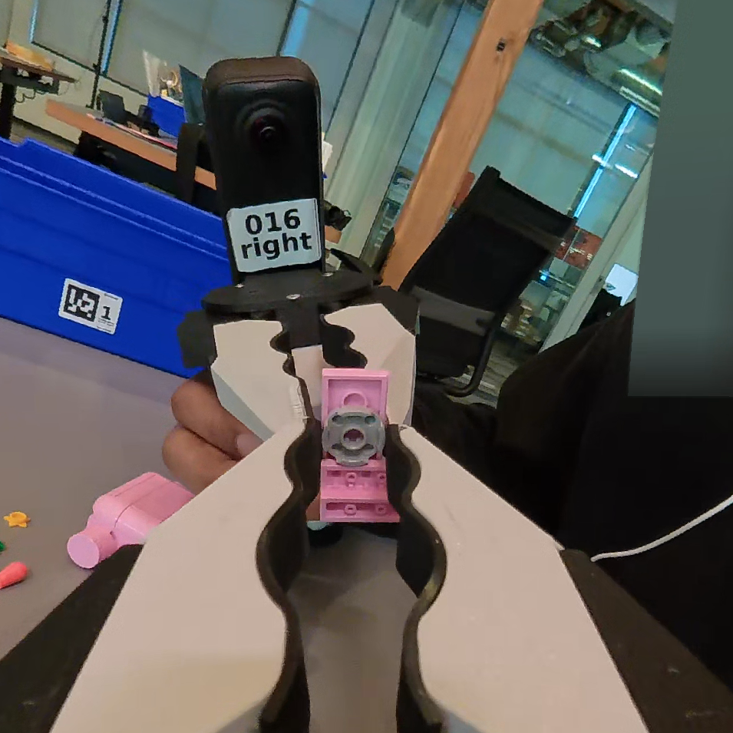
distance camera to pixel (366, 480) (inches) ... 5.9
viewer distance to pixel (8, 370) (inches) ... 15.7
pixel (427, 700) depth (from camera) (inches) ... 2.6
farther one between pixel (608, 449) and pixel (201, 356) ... pixel (608, 449)
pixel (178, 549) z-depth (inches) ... 3.5
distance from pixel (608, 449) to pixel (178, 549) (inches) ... 11.3
